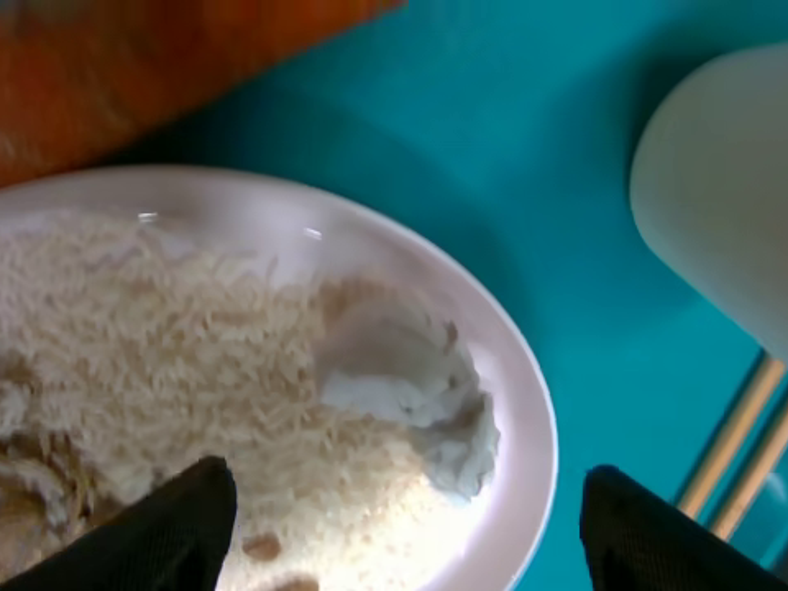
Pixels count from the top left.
Suppose the lens faces north horizontally: is the orange carrot at column 64, row 74 more to the west or east of the image centre? Answer: West
With the camera turning leftward, would whatever is at the centre of the current view leave the shot later or earlier than the orange carrot at column 64, row 74? Answer: Earlier
